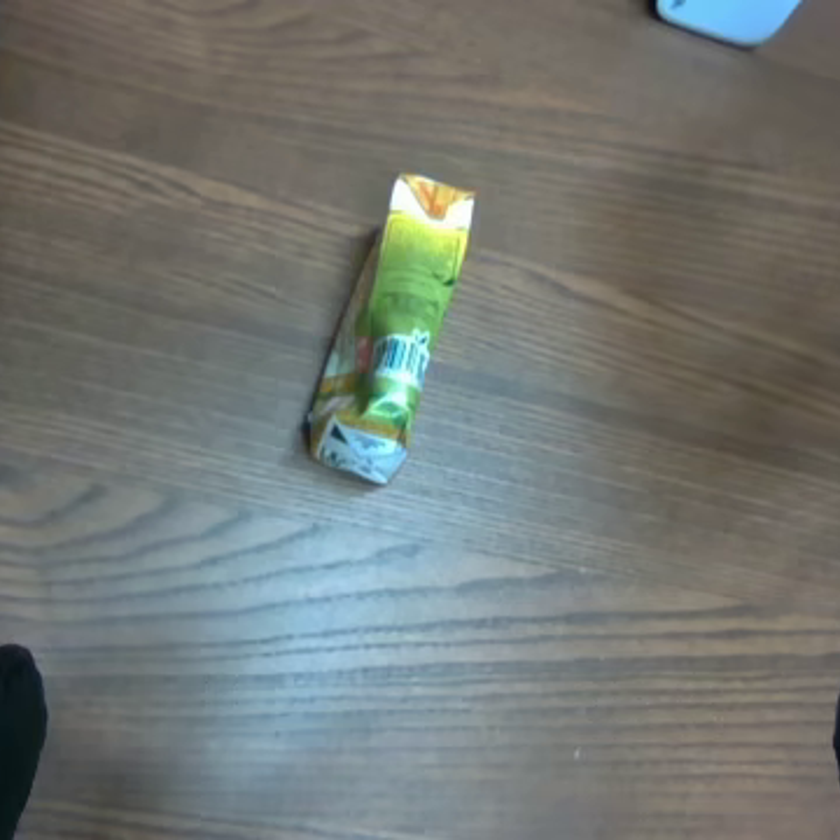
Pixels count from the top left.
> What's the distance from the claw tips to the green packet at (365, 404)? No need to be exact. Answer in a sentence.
The Euclidean distance from the gripper fingertips to the green packet at (365, 404) is 22 cm.
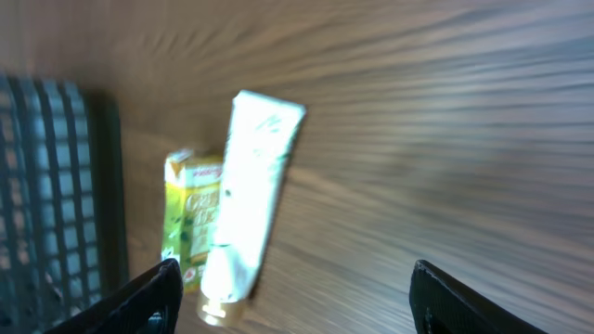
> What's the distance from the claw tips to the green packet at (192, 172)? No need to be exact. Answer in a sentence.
The Euclidean distance from the gripper fingertips to the green packet at (192, 172) is 20 cm.
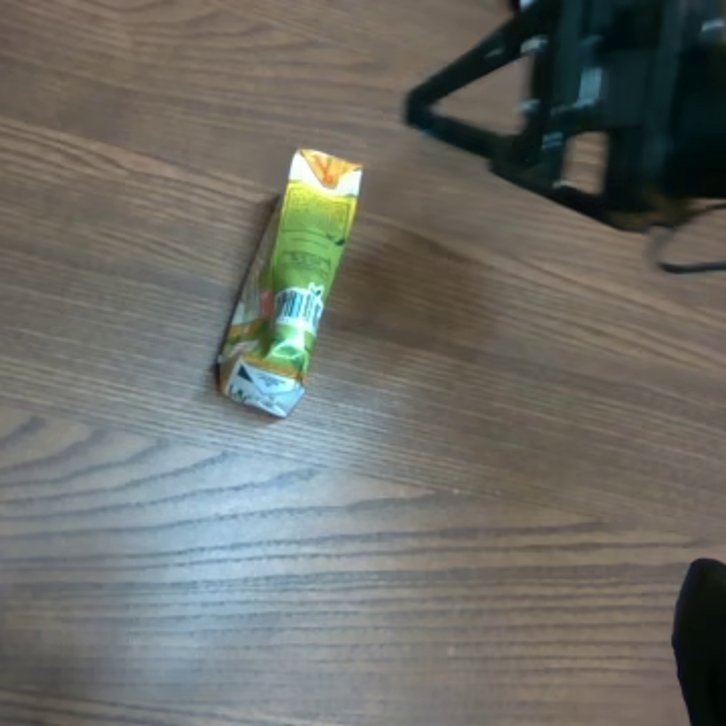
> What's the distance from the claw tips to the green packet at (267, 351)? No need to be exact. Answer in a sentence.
The Euclidean distance from the gripper fingertips to the green packet at (267, 351) is 22 cm.
